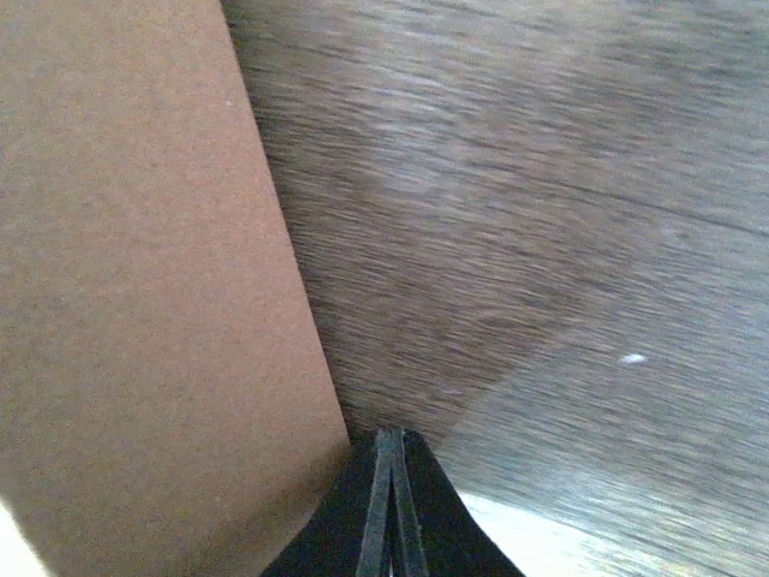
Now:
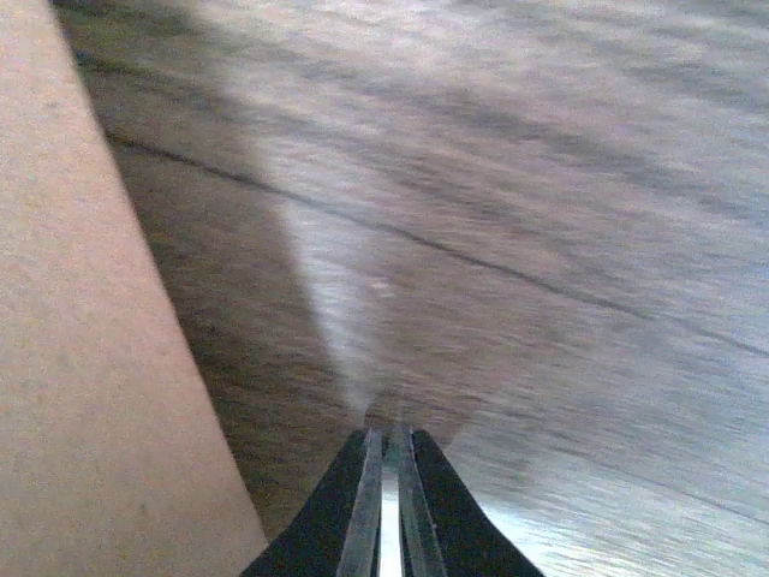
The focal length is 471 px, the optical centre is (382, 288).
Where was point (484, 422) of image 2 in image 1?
[383, 144]
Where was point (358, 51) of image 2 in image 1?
out of view
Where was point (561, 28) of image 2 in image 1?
out of view
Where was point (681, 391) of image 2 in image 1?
[629, 42]
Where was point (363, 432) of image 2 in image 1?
on the gripper
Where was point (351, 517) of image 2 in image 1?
on the gripper
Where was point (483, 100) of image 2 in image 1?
out of view
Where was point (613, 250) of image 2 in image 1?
out of view
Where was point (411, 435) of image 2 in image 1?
on the gripper
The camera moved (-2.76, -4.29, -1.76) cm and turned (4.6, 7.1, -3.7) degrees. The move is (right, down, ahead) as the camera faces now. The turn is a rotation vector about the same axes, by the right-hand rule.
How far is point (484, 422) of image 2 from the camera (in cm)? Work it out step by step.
In image 1: (383, 144)
Lens distortion: small
With the camera's turn undone = (383, 144) rotated by (-4.6, -7.1, 3.7) degrees = (333, 182)
Parallax in y = 182 - 422 = -240 px
Pixels from centre = 182 - 288 = -106 px
Depth = (focal length * move down - pixels from centre * move ahead) / parallax = (471 * (-4.29) - (-106) * (-1.76)) / (-240) = (-2020.59 - 186.56) / (-240) = -2207.15 / (-240) = 9.2 cm
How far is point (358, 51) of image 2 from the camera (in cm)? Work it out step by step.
In image 1: out of view, so can't triangulate
Estimated depth ≈ 7.5 cm
